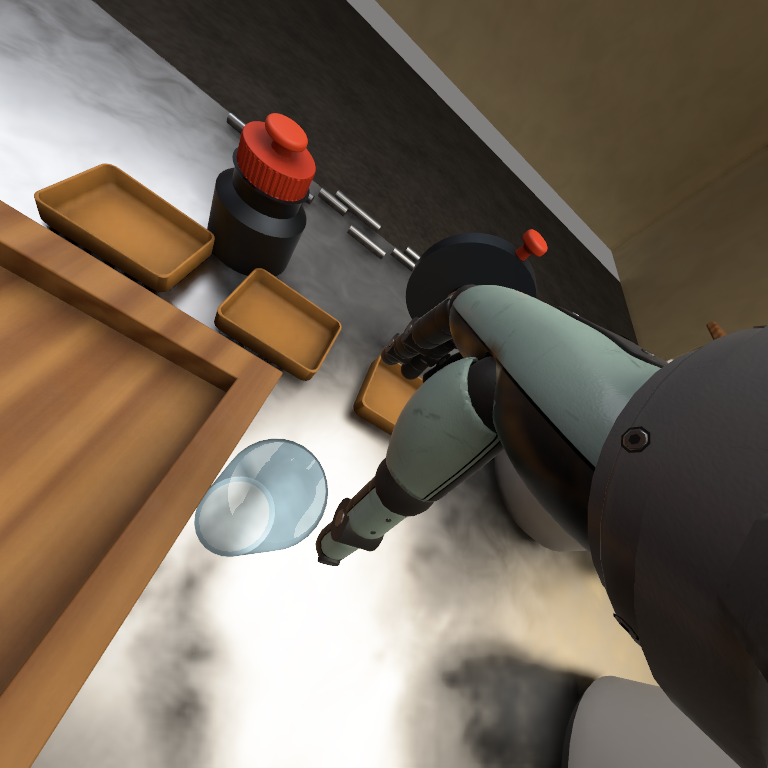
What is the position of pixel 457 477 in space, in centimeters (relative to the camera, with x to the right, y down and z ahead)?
(2.2, 2.7, 9.7)

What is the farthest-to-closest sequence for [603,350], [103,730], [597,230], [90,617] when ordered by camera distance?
[597,230] → [103,730] → [90,617] → [603,350]

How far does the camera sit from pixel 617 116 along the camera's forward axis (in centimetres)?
459.2

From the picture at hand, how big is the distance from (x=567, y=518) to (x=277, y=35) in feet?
12.433

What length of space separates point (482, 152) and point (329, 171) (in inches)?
117.12

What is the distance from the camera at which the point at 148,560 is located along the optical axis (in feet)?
0.677

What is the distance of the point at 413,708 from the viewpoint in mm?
307

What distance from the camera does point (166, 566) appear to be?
10.06 inches

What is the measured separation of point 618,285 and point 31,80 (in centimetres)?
632.3

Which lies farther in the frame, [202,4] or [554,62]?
[554,62]

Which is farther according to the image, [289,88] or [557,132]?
[557,132]

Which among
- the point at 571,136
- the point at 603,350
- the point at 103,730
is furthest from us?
the point at 571,136

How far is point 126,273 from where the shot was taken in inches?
13.01

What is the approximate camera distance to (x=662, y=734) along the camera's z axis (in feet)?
1.048

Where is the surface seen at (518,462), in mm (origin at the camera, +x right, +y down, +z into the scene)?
(29, 17, 72)

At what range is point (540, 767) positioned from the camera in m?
0.349

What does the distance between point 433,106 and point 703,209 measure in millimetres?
4094

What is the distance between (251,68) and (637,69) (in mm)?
4971

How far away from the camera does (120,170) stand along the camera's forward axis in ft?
1.125

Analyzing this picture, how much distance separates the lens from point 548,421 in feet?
0.212

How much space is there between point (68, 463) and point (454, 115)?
17.583 ft

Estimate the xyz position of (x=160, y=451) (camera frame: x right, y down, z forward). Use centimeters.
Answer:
(-17.7, 5.4, 26.3)

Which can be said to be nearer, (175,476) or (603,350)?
(603,350)
